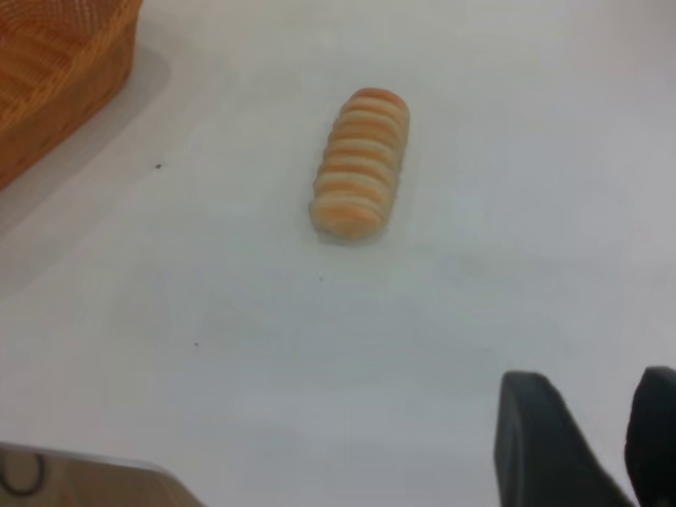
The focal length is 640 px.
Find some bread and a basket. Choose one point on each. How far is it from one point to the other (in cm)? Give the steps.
Bread: pixel (357, 174), depth ≈ 49.5 cm
Basket: pixel (69, 85), depth ≈ 50.7 cm
Gap in the image plane ≈ 23.6 cm
Depth gap = 50.7 − 49.5 = 1.2 cm
Straight-line distance = √(gap in the image plane² + depth gap²) = √(23.6² + 1.2²) = 23.6 cm
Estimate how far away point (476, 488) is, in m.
0.412
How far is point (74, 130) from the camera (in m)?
0.566
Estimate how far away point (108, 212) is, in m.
0.529
